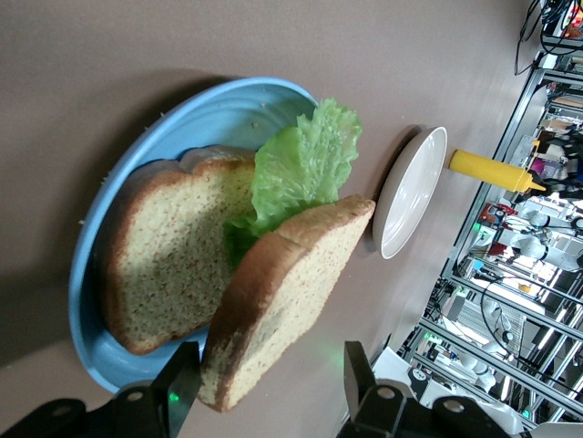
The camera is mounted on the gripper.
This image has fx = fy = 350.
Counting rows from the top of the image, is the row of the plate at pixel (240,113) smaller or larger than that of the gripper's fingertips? smaller
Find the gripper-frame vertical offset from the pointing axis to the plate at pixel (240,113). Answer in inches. 4.7 in up
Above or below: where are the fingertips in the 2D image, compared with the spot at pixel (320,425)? above
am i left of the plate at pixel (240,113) no
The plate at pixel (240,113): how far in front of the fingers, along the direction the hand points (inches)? 1.6 in
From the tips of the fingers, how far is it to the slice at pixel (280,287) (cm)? 3.6 cm
